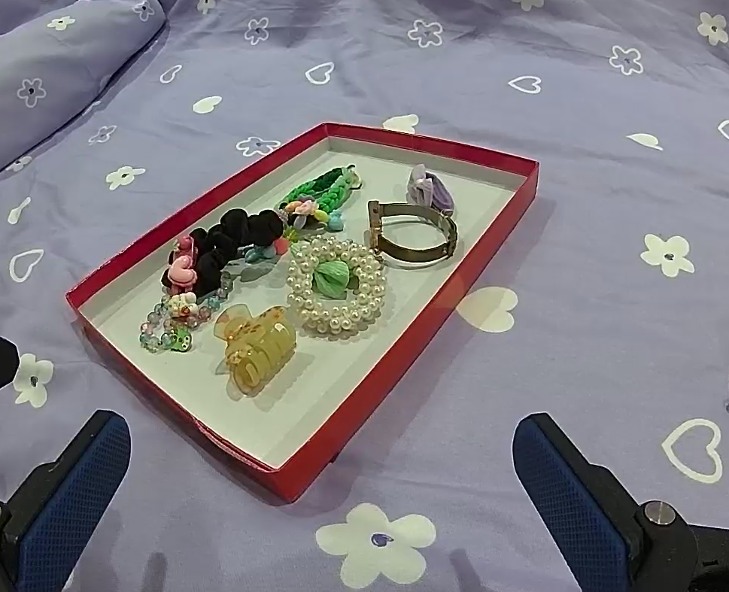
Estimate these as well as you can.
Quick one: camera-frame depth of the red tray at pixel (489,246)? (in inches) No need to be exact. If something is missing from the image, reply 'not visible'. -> ~11 in.
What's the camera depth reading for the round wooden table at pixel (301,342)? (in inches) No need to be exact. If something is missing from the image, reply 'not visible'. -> not visible
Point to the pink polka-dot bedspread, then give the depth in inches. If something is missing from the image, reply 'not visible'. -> not visible
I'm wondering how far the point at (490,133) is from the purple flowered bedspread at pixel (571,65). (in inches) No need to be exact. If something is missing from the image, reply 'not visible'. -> ~7 in.
